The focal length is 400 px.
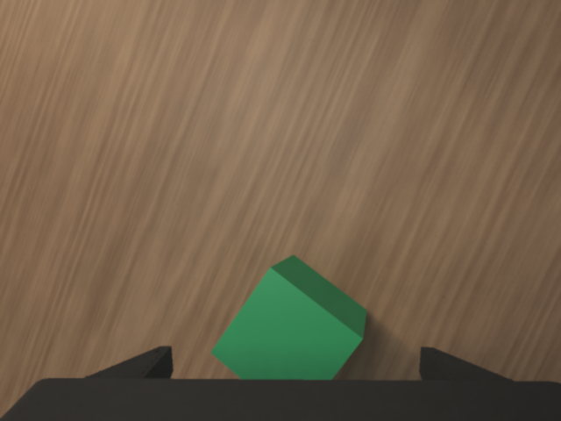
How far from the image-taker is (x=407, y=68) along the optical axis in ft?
0.629

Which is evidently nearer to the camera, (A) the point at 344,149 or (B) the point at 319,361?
(B) the point at 319,361

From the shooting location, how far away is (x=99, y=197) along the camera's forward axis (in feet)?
0.765

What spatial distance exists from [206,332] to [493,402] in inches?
6.18

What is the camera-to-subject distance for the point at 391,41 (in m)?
0.193

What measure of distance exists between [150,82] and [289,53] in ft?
0.262

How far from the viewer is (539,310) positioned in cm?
17.9

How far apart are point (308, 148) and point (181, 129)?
72mm

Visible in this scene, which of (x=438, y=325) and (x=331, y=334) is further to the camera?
(x=438, y=325)

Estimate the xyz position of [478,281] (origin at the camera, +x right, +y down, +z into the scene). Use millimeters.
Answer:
(91, 32, 185)

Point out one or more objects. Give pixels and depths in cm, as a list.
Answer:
- block [292, 327]: 16.0 cm

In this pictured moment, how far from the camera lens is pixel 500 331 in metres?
0.183

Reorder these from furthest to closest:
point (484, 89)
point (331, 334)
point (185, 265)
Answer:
point (185, 265), point (484, 89), point (331, 334)

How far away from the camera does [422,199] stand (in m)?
0.191

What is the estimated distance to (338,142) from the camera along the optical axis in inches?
7.86

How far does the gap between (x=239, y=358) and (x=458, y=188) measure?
12.4 centimetres

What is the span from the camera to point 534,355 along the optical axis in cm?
18.0

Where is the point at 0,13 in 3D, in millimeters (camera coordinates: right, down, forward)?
(-173, -122, 249)
